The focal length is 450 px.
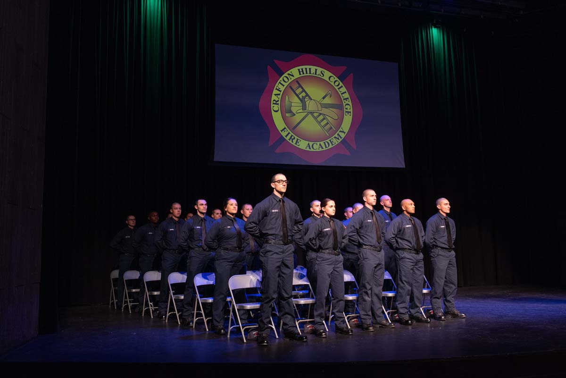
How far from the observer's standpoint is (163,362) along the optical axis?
4035 mm

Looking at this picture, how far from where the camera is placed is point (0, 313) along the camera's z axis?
449 cm

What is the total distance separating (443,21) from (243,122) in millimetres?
6101

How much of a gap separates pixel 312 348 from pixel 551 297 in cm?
650

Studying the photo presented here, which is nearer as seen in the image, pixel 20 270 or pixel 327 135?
pixel 20 270

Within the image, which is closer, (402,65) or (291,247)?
(291,247)

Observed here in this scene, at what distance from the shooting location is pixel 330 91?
1000 cm

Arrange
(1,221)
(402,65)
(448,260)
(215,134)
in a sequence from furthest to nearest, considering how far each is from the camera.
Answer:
(402,65), (215,134), (448,260), (1,221)

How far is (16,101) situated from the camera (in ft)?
16.5

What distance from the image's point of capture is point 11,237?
479 centimetres

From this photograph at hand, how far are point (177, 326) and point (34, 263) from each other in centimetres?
203

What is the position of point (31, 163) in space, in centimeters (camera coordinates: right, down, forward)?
(-307, -31, 545)

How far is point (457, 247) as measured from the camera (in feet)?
37.3

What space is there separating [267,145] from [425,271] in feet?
16.9

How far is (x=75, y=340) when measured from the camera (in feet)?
17.3

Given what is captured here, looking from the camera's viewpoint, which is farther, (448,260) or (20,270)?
(448,260)

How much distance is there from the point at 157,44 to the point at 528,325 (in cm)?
854

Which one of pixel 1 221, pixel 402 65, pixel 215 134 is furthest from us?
pixel 402 65

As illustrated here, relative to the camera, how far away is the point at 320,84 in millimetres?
9977

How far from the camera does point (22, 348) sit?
4828 millimetres

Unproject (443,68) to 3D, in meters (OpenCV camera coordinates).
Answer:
(4.19, -3.15, 11.69)

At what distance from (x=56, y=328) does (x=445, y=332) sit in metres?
4.87

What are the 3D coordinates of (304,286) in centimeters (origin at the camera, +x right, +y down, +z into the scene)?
(39, 175, 802)
